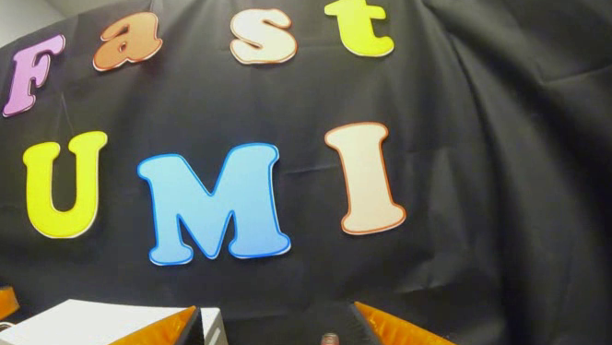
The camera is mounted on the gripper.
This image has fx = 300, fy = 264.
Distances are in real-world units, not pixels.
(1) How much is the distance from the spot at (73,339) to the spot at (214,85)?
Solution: Roughly 0.732 meters.
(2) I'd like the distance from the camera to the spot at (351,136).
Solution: That's 0.750 meters.
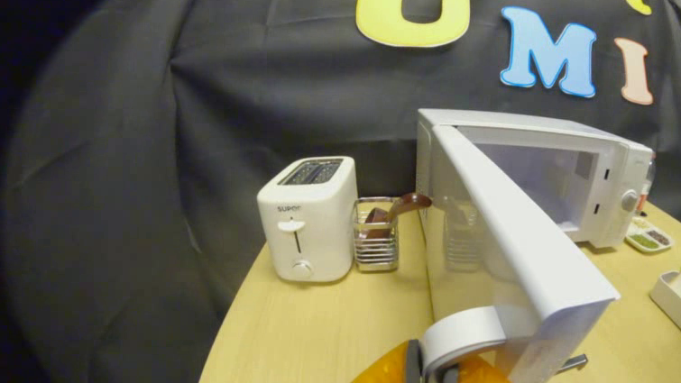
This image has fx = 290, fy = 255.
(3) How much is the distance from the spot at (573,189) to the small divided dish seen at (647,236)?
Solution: Roughly 0.300 meters.
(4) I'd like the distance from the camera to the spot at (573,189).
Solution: That's 0.463 meters.
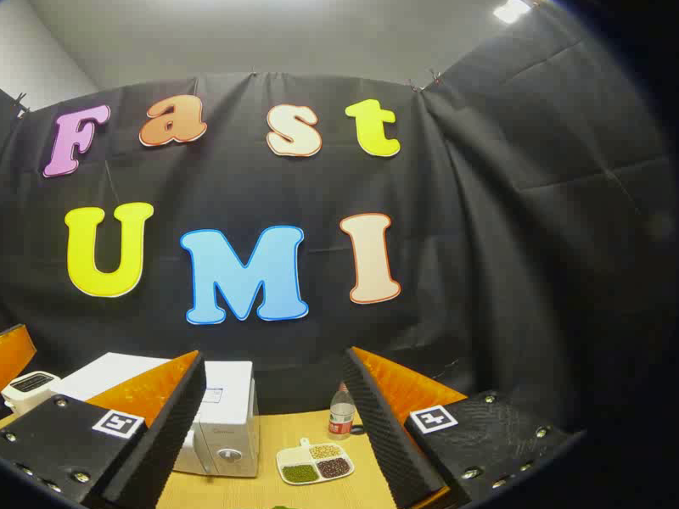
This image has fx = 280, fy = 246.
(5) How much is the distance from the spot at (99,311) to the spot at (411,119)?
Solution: Roughly 1.376 meters.
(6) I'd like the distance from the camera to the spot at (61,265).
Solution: That's 0.498 meters.
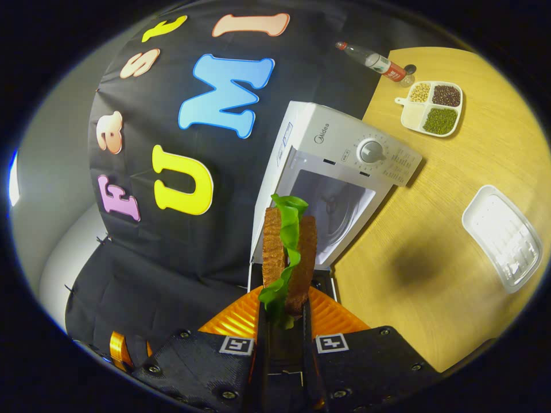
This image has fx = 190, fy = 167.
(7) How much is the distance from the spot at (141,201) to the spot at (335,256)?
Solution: Roughly 0.886 meters.
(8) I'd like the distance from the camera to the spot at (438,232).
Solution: That's 0.208 meters.
